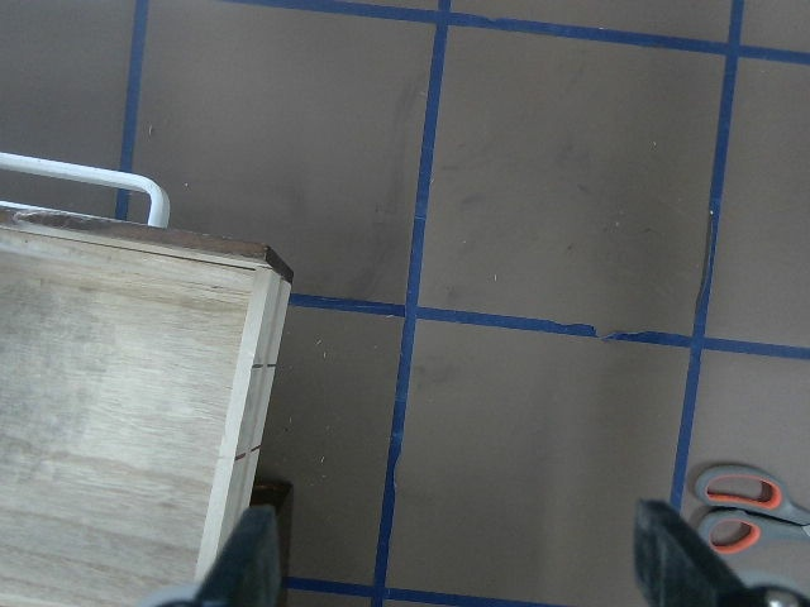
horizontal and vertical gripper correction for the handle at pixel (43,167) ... left 24 cm; up 12 cm
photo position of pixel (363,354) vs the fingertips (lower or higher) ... higher
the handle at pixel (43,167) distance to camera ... 36 cm
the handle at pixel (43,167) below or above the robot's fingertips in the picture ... above
